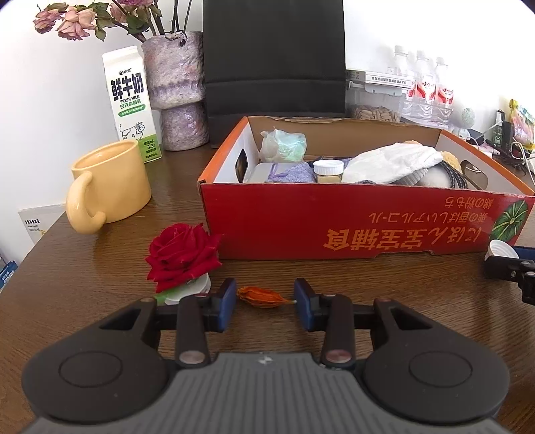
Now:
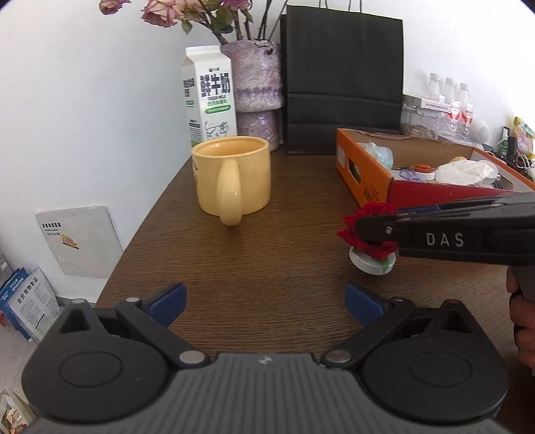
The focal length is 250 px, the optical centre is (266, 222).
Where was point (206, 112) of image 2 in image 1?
[119, 115]
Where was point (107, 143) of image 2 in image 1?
[67, 145]
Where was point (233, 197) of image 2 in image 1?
[76, 210]
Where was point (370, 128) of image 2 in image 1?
[303, 112]
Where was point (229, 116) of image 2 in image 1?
[145, 115]
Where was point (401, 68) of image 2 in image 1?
[341, 38]
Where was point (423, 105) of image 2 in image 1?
[369, 80]
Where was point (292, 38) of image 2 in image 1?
[208, 24]
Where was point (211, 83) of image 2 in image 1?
[123, 86]
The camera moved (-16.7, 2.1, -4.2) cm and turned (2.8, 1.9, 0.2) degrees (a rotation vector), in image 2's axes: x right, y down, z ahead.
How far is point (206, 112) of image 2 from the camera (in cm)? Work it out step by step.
Match in image 1: (119, 115)
Lens distortion: too large to triangulate
Depth: about 39.9 cm
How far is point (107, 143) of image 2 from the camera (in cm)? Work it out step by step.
Match in image 1: (67, 145)
Lens distortion: too large to triangulate
Depth: about 58.3 cm
